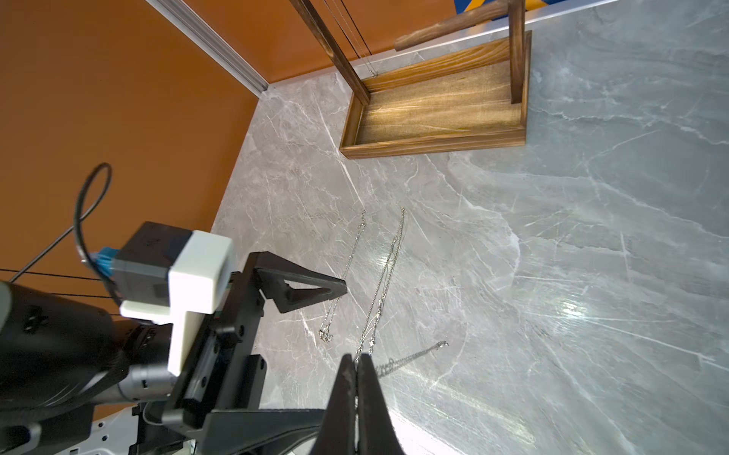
### Please report the distance between the lens and pixel (622, 279).
26.8 cm

### pixel (278, 165) further from lens than pixel (596, 133)
Yes or no?
yes

### So how far away from us is pixel (362, 327) in this picture?
40.4 cm

### depth of pixel (213, 364)
17.5 cm

### Tell me the distance from the viewpoint to pixel (314, 158).
58.5 cm

